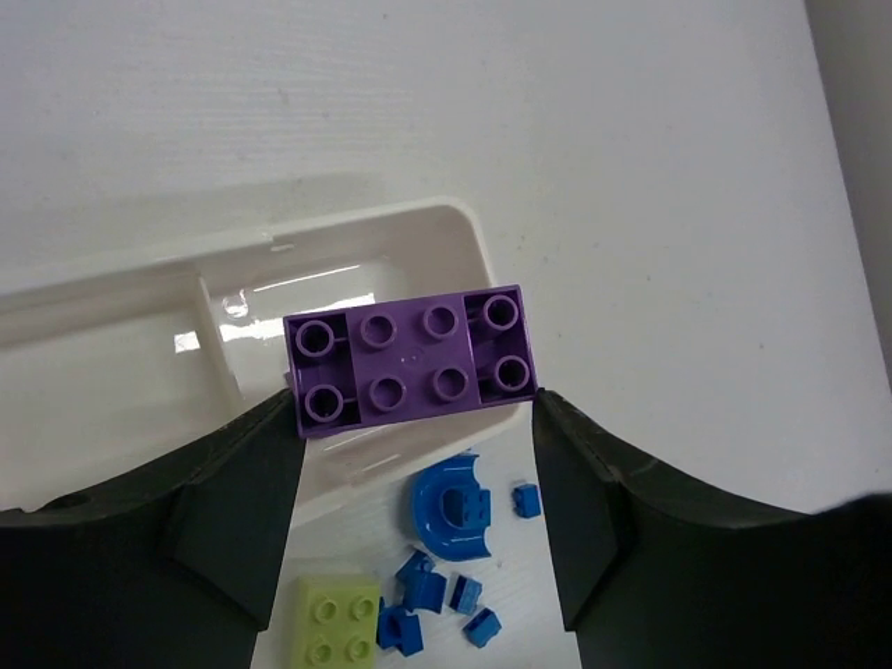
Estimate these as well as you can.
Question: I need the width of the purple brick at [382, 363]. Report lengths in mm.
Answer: 30 millimetres

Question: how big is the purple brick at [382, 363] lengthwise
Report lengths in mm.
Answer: 61 millimetres

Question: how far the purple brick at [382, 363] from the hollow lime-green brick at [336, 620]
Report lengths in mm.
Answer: 141 millimetres

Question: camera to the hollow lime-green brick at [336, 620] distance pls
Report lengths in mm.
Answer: 221 millimetres

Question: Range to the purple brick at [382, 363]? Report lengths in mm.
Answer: 136 millimetres

